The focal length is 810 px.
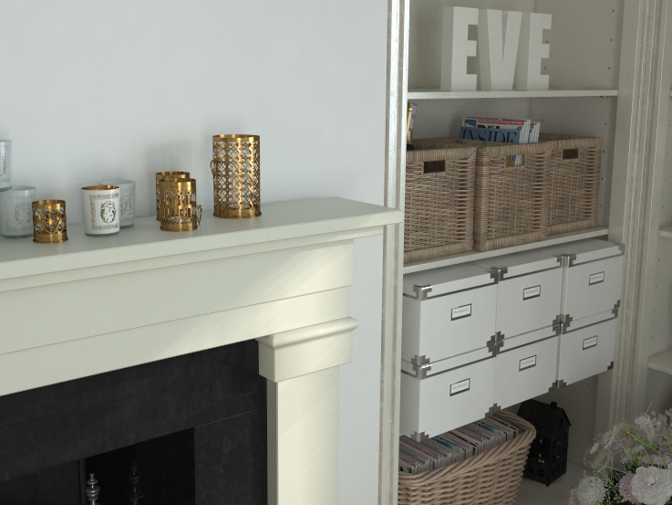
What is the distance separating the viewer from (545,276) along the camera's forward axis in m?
2.15

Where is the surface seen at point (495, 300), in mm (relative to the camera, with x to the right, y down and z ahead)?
(397, 120, 2020)

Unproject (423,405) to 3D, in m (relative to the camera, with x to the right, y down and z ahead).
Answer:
(0.21, 0.36, 1.92)

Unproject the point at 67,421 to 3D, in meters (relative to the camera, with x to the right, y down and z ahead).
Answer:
(-0.42, 0.26, 1.28)

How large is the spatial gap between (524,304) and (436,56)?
0.75 m

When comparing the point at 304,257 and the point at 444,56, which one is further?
the point at 444,56

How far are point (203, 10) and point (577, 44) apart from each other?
1.41 meters

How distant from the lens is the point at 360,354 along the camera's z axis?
181 cm

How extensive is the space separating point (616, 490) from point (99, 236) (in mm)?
1410

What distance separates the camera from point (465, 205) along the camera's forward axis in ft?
6.74

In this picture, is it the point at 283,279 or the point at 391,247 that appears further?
the point at 391,247

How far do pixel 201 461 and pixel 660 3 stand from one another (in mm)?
1758

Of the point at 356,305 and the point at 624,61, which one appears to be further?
the point at 624,61

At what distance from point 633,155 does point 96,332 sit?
172 centimetres

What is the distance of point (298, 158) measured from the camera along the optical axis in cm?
161

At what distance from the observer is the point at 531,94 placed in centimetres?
209

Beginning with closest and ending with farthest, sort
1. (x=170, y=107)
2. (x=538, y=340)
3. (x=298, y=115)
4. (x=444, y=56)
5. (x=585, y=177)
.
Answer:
(x=170, y=107) < (x=298, y=115) < (x=444, y=56) < (x=538, y=340) < (x=585, y=177)

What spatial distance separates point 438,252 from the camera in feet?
6.60

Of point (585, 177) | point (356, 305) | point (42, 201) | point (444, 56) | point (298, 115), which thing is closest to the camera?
point (42, 201)

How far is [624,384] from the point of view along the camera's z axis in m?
2.50

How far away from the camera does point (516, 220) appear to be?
85.3 inches

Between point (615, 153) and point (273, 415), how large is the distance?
1393 mm

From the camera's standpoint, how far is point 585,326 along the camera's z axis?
2297 mm
